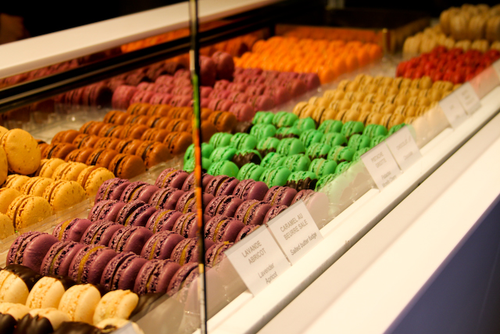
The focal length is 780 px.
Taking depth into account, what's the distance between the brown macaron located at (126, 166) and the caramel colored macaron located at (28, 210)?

5.6 in.

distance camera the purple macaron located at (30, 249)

26.6 in.

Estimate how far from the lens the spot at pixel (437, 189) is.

28.5 in.

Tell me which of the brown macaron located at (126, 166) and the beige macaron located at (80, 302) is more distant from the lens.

The brown macaron.

